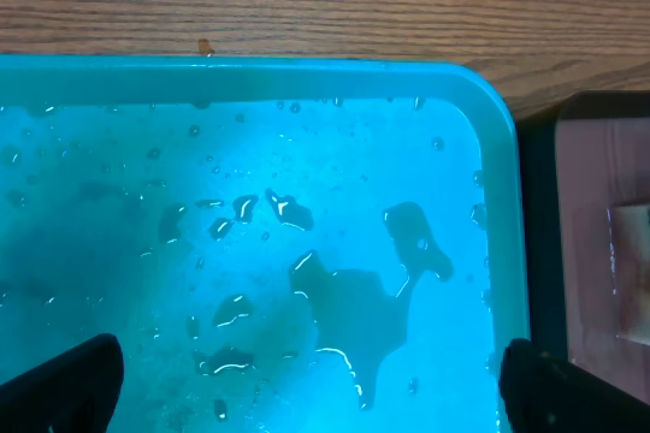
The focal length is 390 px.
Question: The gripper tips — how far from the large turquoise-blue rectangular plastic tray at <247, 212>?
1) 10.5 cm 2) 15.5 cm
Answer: 1

